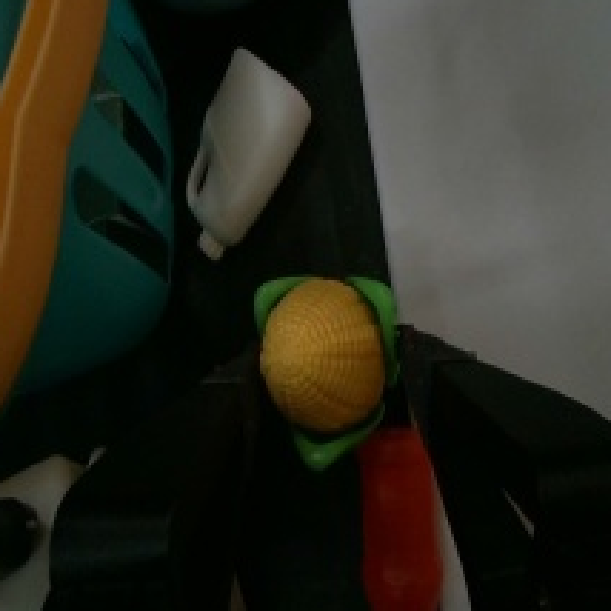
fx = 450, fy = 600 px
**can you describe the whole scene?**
it's a dimly lit view from above, with black gripper fingers on either side of a toy ear of corn. a white toy jug lies above it and a red toy is just below, while a teal basket with an orange rim fills the left side. the surface is black, with a plain pale area on the right.

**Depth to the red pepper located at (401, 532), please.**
Roughly 15.4 centimeters from the viewpoint.

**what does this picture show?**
a dim view of a black gripper around a yellow toy corn with green husks, with a white toy bottle, a red object and a teal and orange basket nearby.

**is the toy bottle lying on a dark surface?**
yes, it's lying on a black surface.

